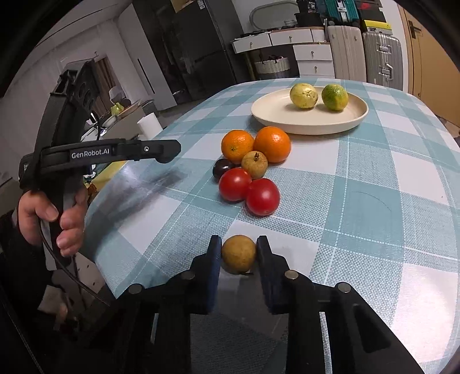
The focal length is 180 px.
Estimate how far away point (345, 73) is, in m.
1.040
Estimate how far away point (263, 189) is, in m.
0.141
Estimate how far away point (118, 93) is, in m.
2.539
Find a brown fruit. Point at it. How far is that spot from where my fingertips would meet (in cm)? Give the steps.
Where the fingertips would meet: at (239, 247), depth ≈ 12.9 cm
Brown fruit: at (239, 253), depth ≈ 11.2 cm
Forward = object depth - fingertip depth = 11.2 - 12.9 = -1.7 cm
Right of the fingertips ≈ -0.1 cm
Down from the fingertips ≈ -0.1 cm
Total distance = √(forward² + right² + down²) = √((-1.7)² + (-0.1)² + (-0.1)²) = 1.7 cm
